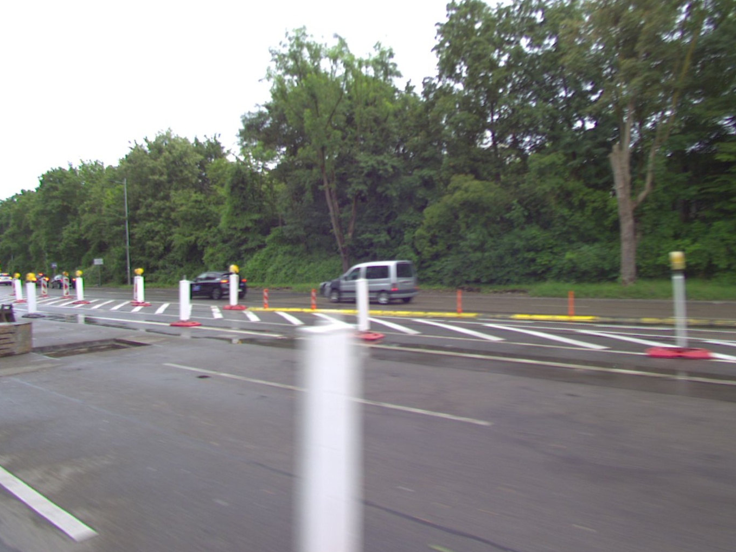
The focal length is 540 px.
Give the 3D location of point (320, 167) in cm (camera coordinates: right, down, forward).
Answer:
(-274, -604, 3085)

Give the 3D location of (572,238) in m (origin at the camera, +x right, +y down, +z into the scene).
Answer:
(9.22, -1.64, 24.66)

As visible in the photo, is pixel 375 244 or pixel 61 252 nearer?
pixel 375 244

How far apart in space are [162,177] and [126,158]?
515 inches

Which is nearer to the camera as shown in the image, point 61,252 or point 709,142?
point 709,142

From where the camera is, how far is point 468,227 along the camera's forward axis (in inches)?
1043

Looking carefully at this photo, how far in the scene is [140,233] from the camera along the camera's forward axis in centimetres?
4911

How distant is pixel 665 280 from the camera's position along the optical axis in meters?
22.3

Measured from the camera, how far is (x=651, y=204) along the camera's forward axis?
71.3 feet

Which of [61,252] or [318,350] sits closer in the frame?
[318,350]

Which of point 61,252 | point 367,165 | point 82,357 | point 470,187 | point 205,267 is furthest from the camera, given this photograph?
point 61,252

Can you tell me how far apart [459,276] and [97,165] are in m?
61.5

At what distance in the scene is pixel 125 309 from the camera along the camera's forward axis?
23610 millimetres

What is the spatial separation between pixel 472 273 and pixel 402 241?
18.2 ft

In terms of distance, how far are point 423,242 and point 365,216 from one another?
4.21 meters

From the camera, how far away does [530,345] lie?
33.2 ft

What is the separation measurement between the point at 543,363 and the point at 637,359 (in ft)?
4.67

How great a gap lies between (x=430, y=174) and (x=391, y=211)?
2943 mm

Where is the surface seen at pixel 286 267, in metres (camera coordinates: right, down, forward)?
(-5.70, -0.58, 37.31)

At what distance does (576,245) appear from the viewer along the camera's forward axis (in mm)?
24437

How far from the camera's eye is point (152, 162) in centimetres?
5128

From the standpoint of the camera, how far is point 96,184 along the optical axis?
63.0 metres

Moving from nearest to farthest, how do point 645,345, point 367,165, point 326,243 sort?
point 645,345
point 367,165
point 326,243
